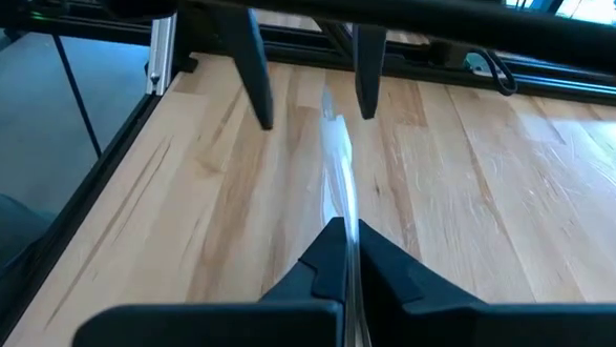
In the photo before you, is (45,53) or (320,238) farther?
(45,53)

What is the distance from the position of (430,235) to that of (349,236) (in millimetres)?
226

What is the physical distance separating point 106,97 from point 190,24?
143.2cm

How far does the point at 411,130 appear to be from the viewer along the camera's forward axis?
39.3cm

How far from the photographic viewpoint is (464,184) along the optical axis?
340mm

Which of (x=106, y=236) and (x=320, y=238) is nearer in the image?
(x=320, y=238)

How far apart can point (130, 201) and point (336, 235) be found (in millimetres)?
251

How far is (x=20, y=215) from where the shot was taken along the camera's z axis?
27.3 cm

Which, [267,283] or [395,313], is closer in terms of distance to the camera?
[395,313]

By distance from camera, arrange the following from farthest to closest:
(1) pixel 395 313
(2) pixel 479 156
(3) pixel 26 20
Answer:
(3) pixel 26 20 → (2) pixel 479 156 → (1) pixel 395 313

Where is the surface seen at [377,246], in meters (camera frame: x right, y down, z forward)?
(0.017, 0.018, 0.082)

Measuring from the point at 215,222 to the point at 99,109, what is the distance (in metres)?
1.561

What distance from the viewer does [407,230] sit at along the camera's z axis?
0.963 feet

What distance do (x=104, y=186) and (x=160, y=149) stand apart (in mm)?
60

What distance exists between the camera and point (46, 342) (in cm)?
20.9

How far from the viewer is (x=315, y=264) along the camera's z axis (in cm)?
7.3

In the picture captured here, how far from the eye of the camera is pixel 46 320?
218mm

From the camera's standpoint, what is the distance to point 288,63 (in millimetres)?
472

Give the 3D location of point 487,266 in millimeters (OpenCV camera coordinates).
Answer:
(149, 77, 275)

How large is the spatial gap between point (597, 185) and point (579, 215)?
6.3 centimetres

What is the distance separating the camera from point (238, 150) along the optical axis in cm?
34.3

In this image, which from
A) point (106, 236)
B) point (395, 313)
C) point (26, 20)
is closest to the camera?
point (395, 313)

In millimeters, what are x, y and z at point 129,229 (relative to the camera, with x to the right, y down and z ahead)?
(-140, 44, 269)
